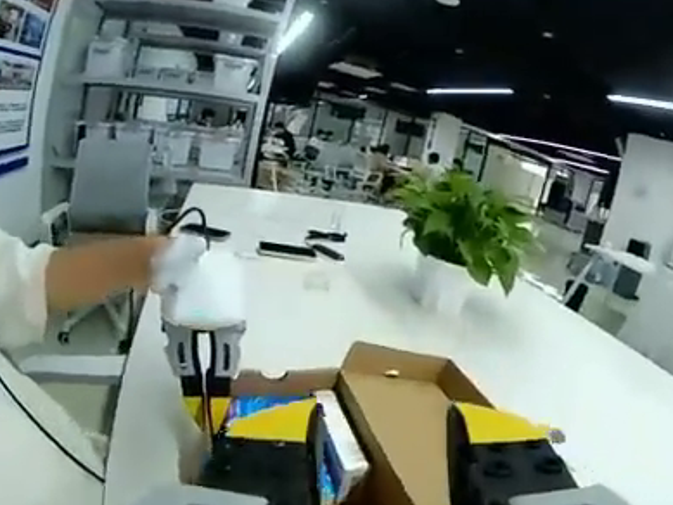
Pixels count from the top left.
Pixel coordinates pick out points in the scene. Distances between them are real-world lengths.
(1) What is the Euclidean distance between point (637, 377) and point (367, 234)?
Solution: 3.5 feet
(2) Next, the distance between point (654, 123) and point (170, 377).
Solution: 18.8 feet
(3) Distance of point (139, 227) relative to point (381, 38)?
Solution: 12.7 feet
